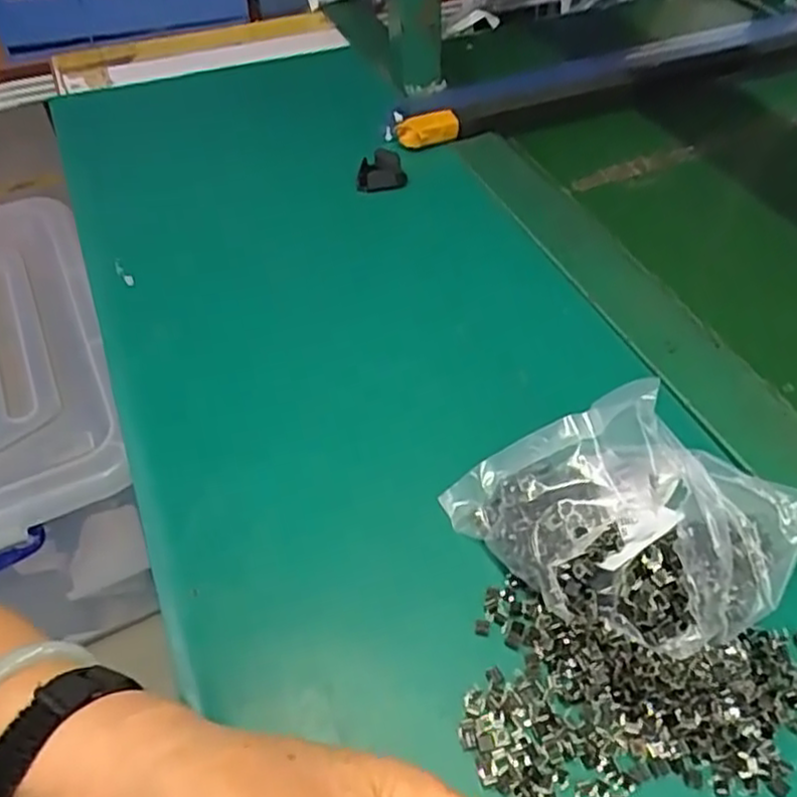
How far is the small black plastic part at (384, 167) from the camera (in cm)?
57.0
